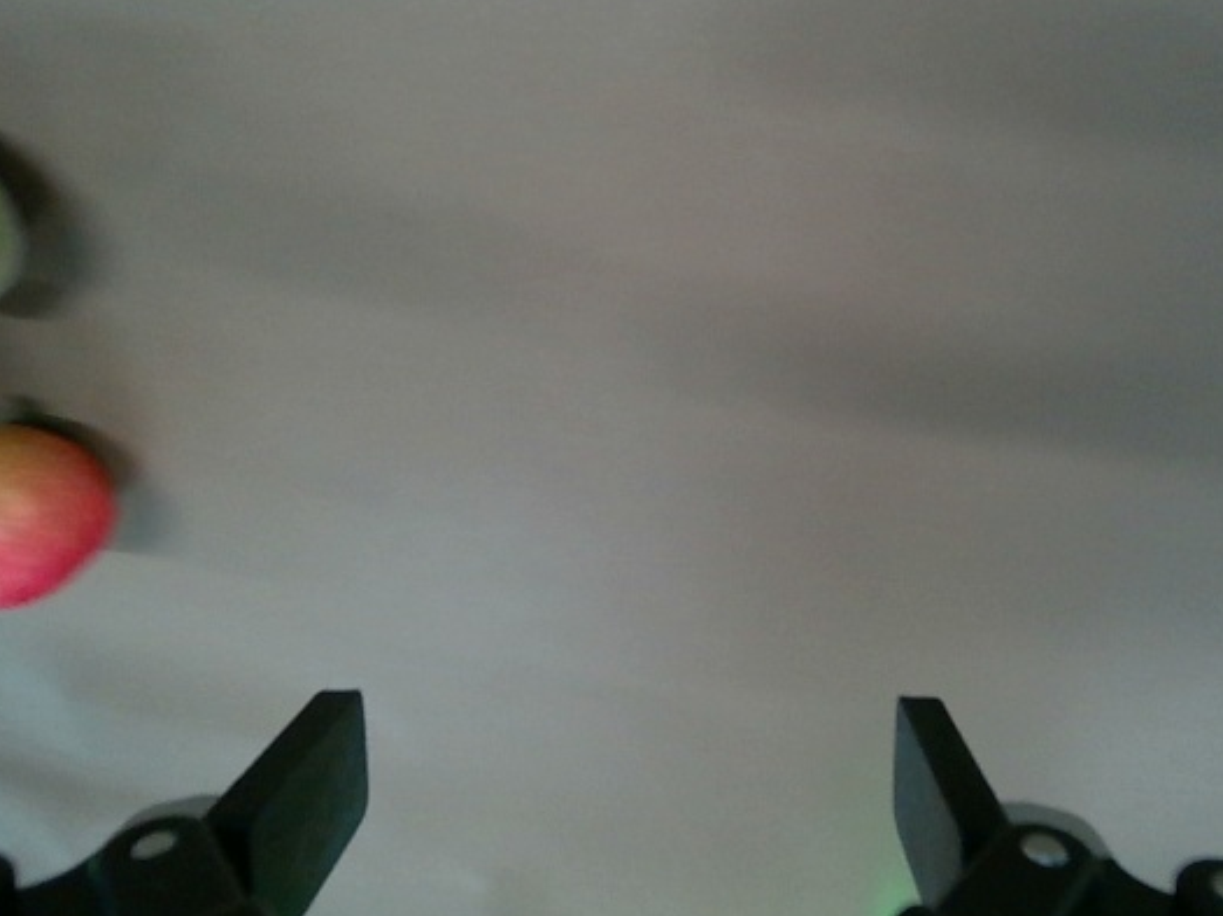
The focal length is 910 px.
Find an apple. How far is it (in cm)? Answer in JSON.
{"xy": [31, 499], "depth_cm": 37.0}
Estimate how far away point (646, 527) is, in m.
0.378
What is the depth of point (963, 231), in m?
0.287
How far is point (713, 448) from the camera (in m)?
0.350
